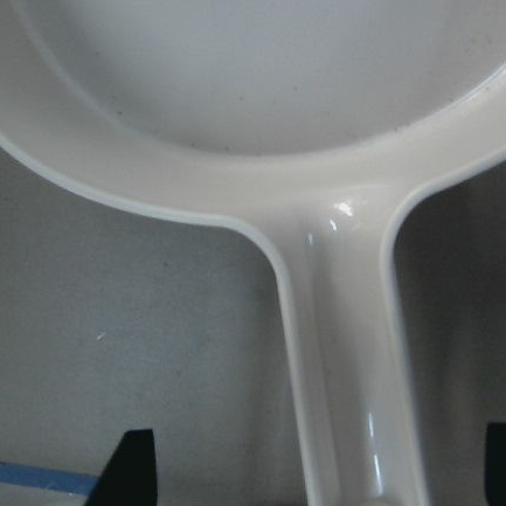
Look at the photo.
Q1. What is the distance that the fingertips are from the handle? Measure in cm. Leave out the unit.
A1. 5.9

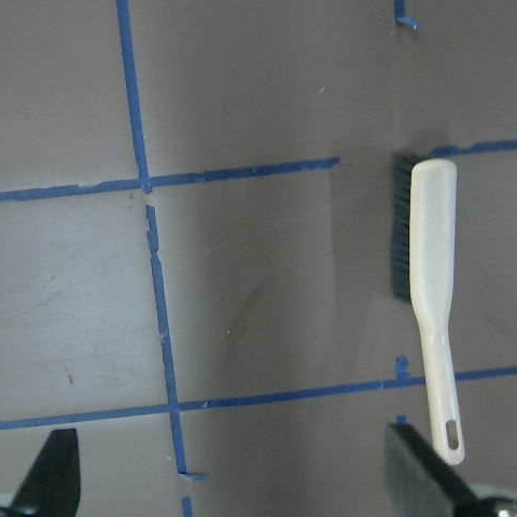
Q2. What is the distance that the fingertips are from the brush handle seen at 434,177? Measure in cm. Leave out the unit.
A2. 35.8

